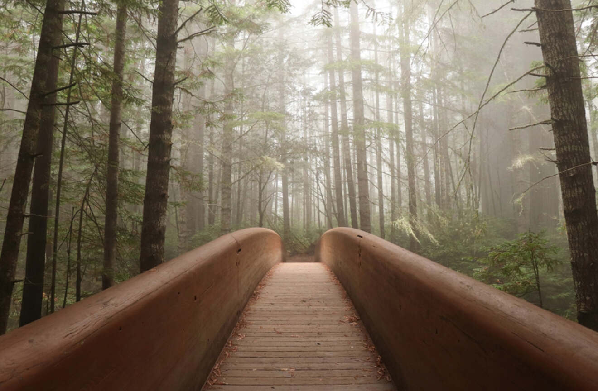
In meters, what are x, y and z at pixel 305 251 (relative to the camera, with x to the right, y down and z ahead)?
(0.29, 2.67, 13.81)

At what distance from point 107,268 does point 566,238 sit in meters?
14.7

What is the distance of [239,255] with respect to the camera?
358 centimetres

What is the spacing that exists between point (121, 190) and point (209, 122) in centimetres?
217

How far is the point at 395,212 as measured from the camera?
34.3ft

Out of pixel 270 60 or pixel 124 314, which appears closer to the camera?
pixel 124 314

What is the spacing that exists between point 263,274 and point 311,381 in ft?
11.7

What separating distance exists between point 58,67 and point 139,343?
197 inches

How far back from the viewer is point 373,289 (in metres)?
2.90

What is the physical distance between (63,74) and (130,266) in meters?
4.51

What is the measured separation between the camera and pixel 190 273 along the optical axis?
2045 mm

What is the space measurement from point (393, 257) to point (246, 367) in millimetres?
1604

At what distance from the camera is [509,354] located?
1074 mm

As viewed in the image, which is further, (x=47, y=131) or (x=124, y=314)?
(x=47, y=131)

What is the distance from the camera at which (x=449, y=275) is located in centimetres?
172

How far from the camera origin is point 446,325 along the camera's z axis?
1.48m

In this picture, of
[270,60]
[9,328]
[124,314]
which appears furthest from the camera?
[270,60]

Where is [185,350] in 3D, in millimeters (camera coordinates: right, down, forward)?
(-755, 1040, 1935)

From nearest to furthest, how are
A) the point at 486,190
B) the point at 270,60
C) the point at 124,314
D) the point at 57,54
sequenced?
1. the point at 124,314
2. the point at 57,54
3. the point at 270,60
4. the point at 486,190

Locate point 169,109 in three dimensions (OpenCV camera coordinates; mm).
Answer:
(-1869, -1247, 4184)

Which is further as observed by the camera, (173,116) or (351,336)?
(173,116)

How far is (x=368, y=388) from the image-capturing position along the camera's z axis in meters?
2.25

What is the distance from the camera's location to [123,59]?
542 cm
